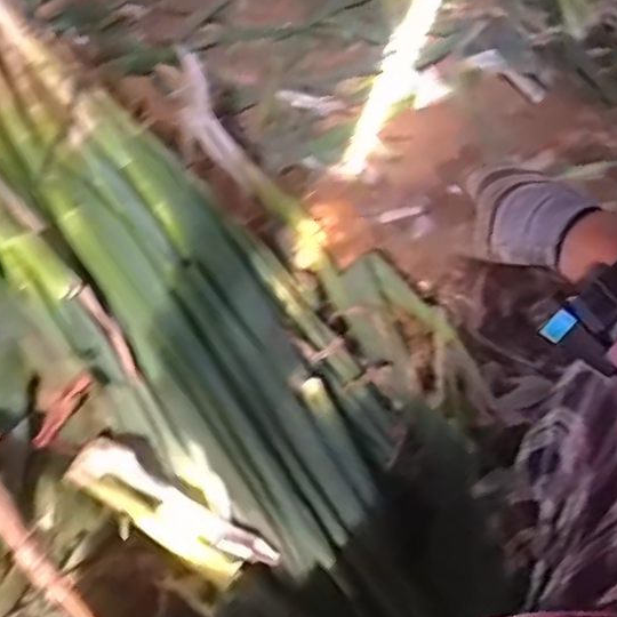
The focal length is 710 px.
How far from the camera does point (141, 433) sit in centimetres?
70.0

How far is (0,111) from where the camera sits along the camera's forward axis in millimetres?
785

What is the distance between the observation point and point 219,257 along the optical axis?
76.0 centimetres

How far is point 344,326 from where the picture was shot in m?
0.947

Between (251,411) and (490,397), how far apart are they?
445mm

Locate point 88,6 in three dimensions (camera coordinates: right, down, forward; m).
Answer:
(-0.535, -0.735, 1.704)

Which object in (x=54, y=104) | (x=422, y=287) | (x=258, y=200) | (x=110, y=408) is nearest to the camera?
(x=110, y=408)

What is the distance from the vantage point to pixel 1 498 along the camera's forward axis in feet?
1.798

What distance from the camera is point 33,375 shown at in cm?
67.6

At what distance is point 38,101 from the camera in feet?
2.634

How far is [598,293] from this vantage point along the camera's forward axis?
46.8 centimetres

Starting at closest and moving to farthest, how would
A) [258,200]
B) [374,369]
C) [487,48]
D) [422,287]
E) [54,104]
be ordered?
[54,104]
[374,369]
[258,200]
[422,287]
[487,48]

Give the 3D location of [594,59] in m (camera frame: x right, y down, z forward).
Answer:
(0.630, -0.548, 1.601)

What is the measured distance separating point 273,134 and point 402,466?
2.574 feet

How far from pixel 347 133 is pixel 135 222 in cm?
81.8

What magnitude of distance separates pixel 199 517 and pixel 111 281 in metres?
0.253

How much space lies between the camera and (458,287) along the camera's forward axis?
47.23 inches

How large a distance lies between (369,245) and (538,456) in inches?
21.04

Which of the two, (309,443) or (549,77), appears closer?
(309,443)

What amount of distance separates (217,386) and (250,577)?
0.607 ft

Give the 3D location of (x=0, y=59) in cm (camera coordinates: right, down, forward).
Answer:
(-35.7, -28.8, 80.7)

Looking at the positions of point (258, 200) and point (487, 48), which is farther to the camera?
point (487, 48)

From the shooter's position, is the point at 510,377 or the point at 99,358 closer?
the point at 99,358
